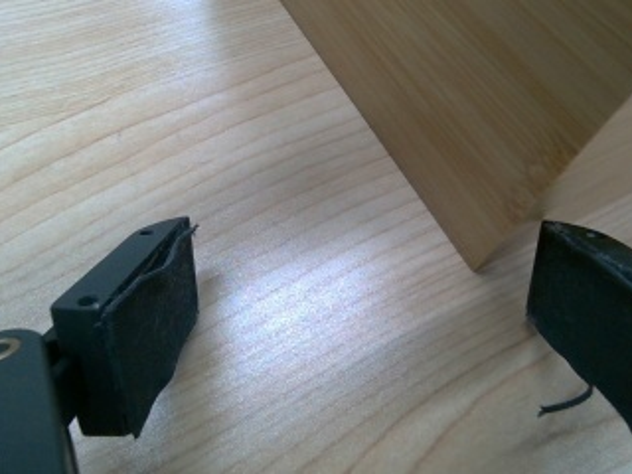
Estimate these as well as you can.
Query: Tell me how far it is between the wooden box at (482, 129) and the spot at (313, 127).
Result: Straight line: 5.8 cm.
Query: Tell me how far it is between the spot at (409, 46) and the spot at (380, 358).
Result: Straight line: 7.2 cm.
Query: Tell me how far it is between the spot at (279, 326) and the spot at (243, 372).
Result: Straight line: 1.3 cm.
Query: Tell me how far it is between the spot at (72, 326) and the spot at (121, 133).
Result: Straight line: 8.3 cm.
